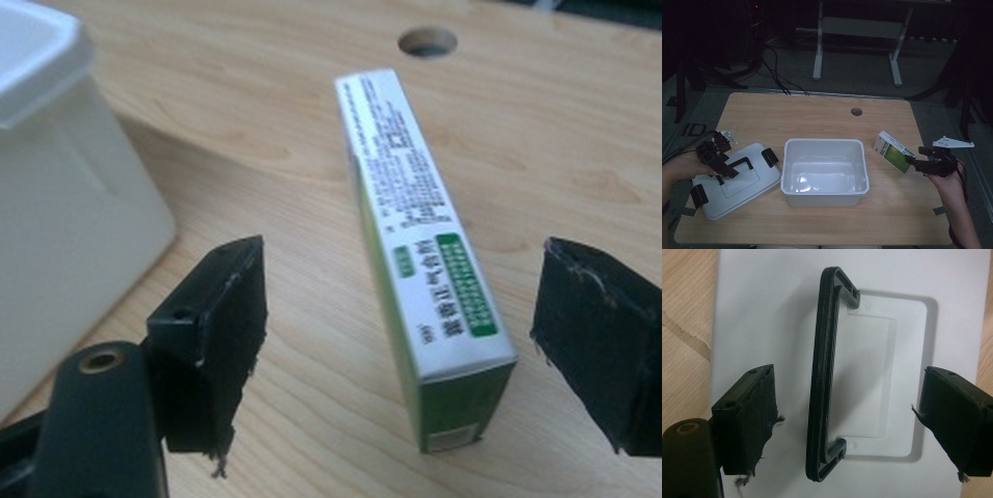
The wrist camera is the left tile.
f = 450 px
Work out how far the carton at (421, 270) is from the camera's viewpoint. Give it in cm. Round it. ~13 centimetres
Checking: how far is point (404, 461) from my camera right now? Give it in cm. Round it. ~19 centimetres
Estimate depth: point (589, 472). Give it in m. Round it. ~0.18 metres
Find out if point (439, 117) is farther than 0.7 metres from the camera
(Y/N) N
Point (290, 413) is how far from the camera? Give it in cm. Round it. ~21 centimetres
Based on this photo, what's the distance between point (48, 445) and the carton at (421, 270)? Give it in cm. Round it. ~10 centimetres
